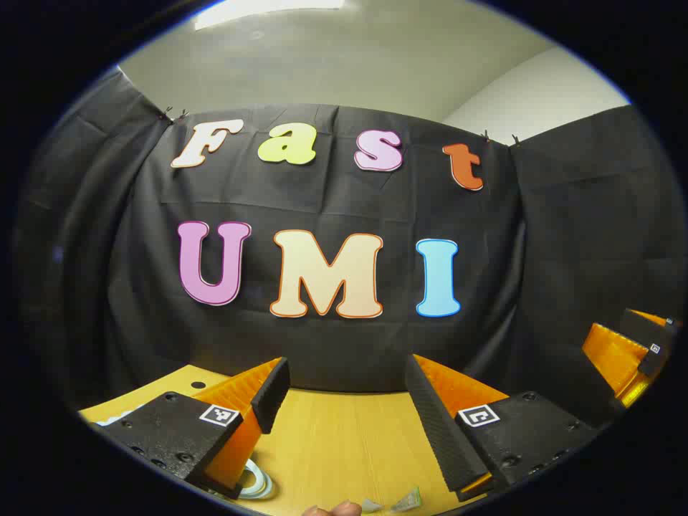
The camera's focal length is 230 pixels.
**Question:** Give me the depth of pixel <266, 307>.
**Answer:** 62.0 centimeters.

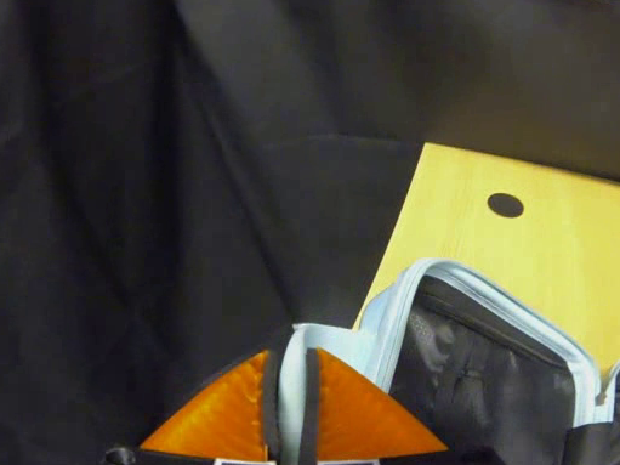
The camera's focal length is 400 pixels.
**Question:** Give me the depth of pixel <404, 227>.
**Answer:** 50.3 centimeters.

